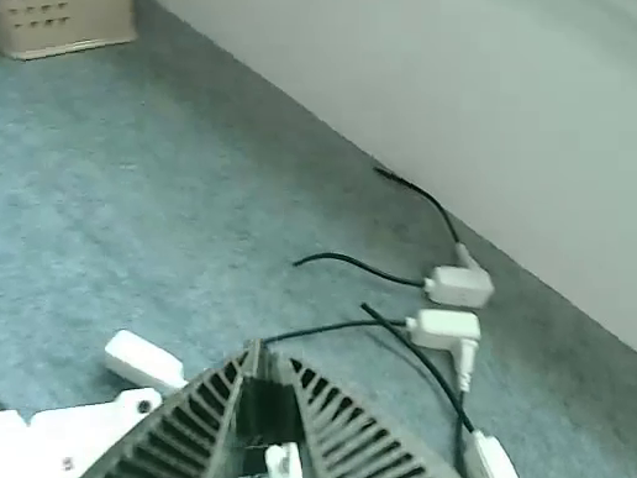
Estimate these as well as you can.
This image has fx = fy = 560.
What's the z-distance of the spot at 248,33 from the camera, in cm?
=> About 63.7 cm.
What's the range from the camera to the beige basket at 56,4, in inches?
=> About 21.8 in.
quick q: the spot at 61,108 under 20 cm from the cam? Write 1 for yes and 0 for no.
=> 0
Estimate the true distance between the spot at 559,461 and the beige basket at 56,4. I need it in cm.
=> About 60.6 cm.
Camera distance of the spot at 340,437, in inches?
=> About 3.6 in.
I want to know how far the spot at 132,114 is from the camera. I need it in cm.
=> About 54.9 cm.
